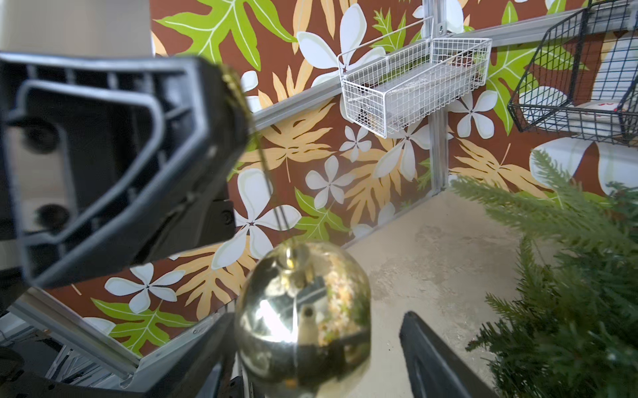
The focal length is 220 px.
[request] What is the Euclidean distance from the gripper fingertips to the shiny gold ball (cm)?
[reply] 3 cm
